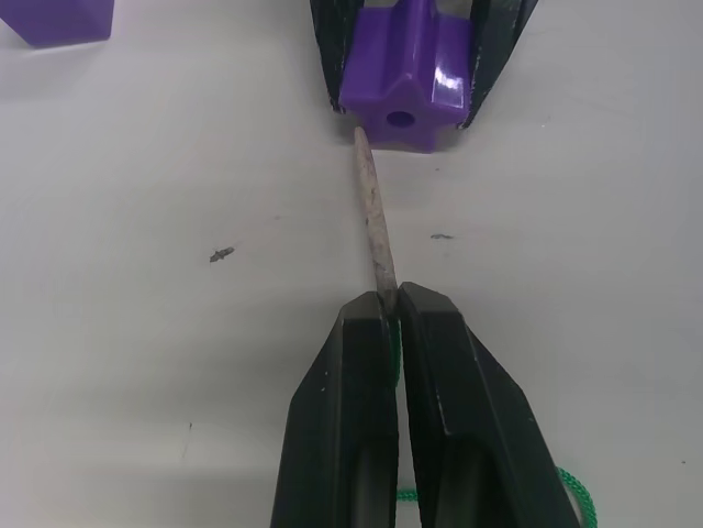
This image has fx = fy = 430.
**Which is further into the scene, pixel (516, 406) or pixel (197, 316)?**
pixel (197, 316)

**Estimate the distance from the camera to pixel (291, 89). Measure in inches.**
5.2

**What distance is pixel (587, 481) from the camera at? Measure in inches.**
3.8

**Measure the straight-line distance from pixel (516, 406) to pixel (587, 481). Measure in inches.**
2.0

**Give the depth of pixel (500, 62) relative to the camera. Measure in inches.**
4.2

